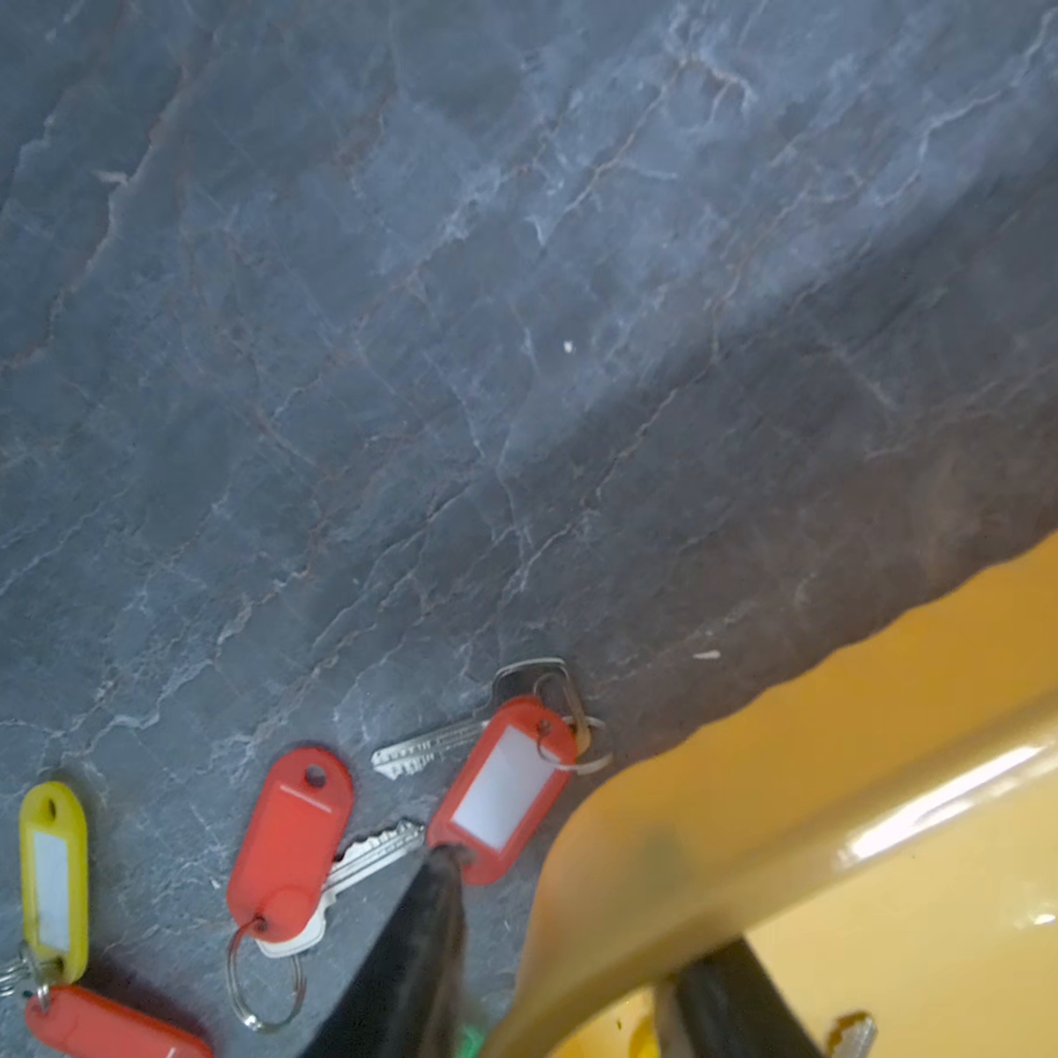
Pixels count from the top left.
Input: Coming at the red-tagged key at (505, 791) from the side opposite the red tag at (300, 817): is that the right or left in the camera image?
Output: Right.
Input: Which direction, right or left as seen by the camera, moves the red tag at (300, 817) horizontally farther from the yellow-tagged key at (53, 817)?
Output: Right.
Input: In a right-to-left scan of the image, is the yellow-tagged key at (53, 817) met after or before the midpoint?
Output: After.
